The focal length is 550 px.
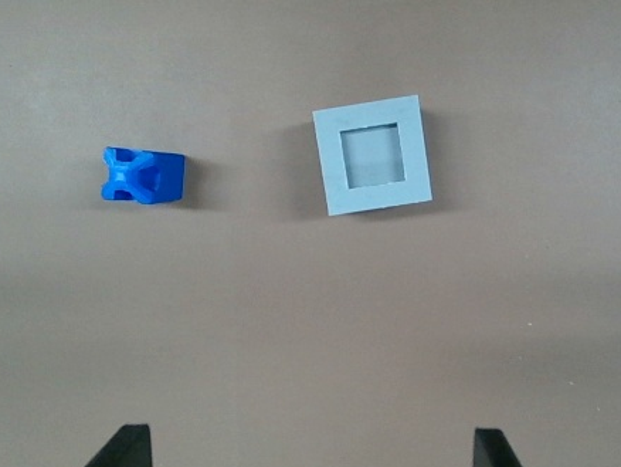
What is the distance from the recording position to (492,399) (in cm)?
56.1

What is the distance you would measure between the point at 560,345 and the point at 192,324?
0.385 m

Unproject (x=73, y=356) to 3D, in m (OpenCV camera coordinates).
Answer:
(-0.249, 0.130, 0.594)

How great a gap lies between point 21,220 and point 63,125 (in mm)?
107

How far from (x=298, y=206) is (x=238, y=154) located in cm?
7.9

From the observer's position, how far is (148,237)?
0.572 metres

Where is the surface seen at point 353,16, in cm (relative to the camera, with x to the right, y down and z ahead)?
(4.3, -21.0, 52.9)

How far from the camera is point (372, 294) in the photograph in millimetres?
559

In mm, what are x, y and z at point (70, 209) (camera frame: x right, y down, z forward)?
(-243, -24, 575)

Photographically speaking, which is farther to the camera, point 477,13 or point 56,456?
point 56,456

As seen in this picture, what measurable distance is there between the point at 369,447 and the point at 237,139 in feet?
1.151

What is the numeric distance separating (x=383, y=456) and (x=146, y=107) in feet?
1.433

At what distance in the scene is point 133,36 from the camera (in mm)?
549

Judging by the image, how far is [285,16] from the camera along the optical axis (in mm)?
535

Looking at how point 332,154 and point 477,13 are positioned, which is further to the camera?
point 477,13

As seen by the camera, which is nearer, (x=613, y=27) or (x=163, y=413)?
(x=613, y=27)

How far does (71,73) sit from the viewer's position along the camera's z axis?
22.00 inches

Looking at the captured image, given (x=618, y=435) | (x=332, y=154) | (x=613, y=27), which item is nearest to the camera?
(x=332, y=154)

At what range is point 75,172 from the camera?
57.0cm

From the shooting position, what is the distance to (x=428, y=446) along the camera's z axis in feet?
1.880

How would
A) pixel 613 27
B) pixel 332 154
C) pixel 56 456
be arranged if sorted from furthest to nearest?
pixel 56 456
pixel 613 27
pixel 332 154

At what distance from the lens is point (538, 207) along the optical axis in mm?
534

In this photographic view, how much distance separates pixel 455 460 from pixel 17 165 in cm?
54.8
